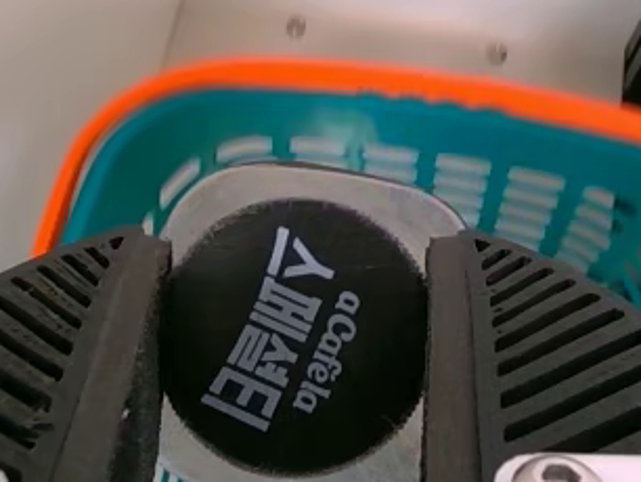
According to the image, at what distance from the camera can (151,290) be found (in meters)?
0.109

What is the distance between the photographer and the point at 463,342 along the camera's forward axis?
9.8 cm

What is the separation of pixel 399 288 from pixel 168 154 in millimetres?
261

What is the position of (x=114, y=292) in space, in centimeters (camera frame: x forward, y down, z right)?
(10.8, 0.6, -2.7)

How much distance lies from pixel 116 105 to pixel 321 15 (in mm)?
258

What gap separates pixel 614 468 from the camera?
70 mm

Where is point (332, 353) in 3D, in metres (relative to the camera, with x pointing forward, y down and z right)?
(0.111, 0.015, 0.002)

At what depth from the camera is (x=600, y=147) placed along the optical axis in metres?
0.328

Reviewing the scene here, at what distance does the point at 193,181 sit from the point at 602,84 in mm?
293

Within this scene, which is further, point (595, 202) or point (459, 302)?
point (595, 202)

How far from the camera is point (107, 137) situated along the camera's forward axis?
328 mm

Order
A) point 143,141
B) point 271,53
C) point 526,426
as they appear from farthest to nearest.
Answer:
1. point 271,53
2. point 143,141
3. point 526,426

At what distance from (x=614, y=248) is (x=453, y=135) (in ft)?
0.327

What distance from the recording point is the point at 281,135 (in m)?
0.373

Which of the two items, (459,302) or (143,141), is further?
(143,141)

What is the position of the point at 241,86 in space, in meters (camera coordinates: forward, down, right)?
(0.342, -0.065, -0.033)

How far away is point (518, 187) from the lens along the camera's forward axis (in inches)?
14.88

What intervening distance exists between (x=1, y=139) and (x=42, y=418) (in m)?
0.363

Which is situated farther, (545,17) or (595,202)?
(545,17)

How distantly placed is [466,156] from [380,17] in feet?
0.716

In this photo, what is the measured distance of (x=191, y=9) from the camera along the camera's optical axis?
1.857 feet

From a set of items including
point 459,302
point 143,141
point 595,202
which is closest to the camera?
point 459,302

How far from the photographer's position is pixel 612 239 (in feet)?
1.244
